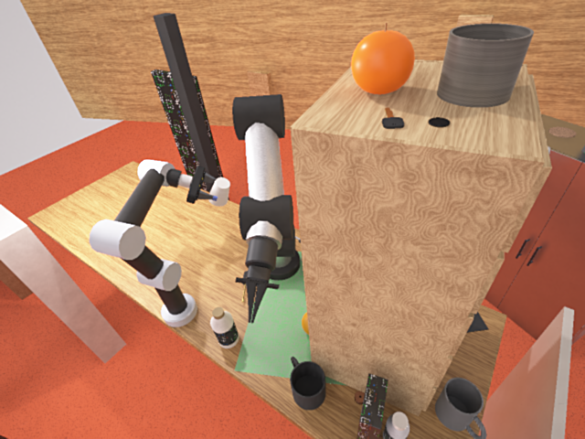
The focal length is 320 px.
depth margin the spot at pixel <289, 298> over the mug seen at <307, 384>: 204 mm
the key seen at <392, 121> compared to the bottle seen at <397, 426>, nearer: the key
depth difference (the cup seen at <220, 192> farther than the spot at pixel <406, 380>): 407 mm
the spot at pixel <454, 144> depth: 341 mm
point-to-point distance the cup seen at <220, 192>–the bottle seen at <397, 426>: 800 mm
the spot at pixel <296, 255>/the spot at pixel <253, 292> closer to camera: the spot at pixel <253, 292>
the key seen at <392, 121> / the mug seen at <307, 384> distance: 690 mm
the spot at pixel <175, 352> z distance from camera: 1923 mm
